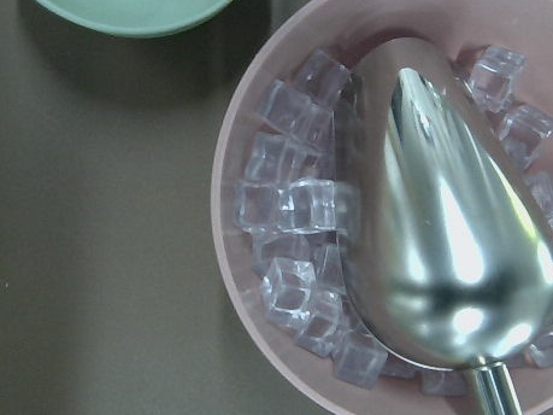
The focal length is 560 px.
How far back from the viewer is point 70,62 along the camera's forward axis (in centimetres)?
30.6

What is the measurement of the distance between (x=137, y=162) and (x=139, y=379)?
12.0 cm

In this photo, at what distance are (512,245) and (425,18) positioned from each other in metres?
0.114

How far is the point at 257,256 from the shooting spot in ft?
0.856

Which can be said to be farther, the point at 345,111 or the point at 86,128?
the point at 86,128

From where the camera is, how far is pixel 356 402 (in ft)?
0.793

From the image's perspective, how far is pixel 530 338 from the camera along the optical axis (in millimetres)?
227

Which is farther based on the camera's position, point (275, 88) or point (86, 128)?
point (86, 128)

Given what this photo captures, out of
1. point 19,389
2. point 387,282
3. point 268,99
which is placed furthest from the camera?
point 19,389

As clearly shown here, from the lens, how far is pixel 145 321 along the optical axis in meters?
0.313

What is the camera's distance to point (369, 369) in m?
0.257

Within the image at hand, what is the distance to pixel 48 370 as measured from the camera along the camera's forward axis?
0.307 metres

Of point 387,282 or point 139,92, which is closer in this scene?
point 387,282

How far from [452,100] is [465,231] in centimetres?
6.2

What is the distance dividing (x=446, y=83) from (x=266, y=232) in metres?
0.108

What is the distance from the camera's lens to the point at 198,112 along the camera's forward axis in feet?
1.030

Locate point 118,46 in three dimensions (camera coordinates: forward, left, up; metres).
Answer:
(0.308, 0.087, 0.089)

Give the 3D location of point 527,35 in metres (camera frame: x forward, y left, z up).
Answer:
(0.263, -0.120, 0.082)

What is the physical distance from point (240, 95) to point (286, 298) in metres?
0.094

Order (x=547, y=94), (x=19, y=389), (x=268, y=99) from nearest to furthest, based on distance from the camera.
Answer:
(x=268, y=99) → (x=547, y=94) → (x=19, y=389)

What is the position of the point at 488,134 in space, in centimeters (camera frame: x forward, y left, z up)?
(25.2, -9.7, 3.3)

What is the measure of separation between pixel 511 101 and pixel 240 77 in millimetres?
148

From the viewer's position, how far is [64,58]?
305mm
